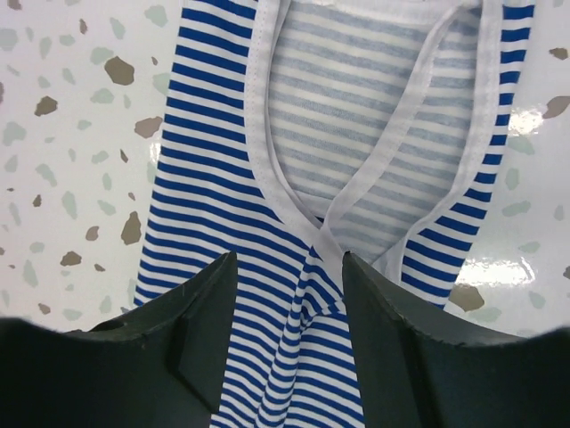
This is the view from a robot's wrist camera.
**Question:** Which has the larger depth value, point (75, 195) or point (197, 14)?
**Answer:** Point (75, 195).

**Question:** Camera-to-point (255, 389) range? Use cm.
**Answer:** 24.4 cm.

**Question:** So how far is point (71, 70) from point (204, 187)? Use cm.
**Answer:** 11.5 cm.

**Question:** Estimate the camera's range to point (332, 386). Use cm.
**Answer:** 23.2 cm.

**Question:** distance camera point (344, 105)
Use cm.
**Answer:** 19.6 cm.

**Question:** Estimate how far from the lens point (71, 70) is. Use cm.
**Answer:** 22.3 cm.

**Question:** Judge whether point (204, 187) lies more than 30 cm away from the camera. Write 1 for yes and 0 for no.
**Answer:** 0

